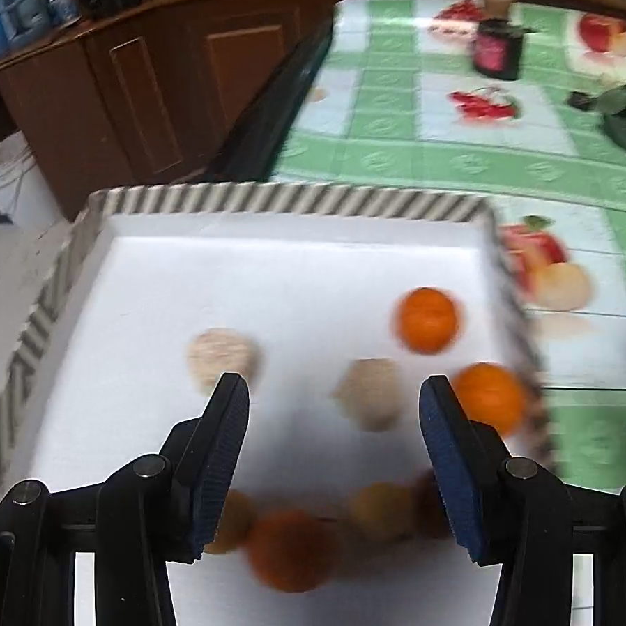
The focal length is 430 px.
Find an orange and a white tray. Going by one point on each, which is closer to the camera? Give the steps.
Orange: pixel (428, 317), depth ≈ 18.5 cm
White tray: pixel (308, 270), depth ≈ 22.8 cm
Depths: 18.5 < 22.8
Answer: orange
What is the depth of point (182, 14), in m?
1.020
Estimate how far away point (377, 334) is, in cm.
20.4
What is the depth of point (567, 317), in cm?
20.9
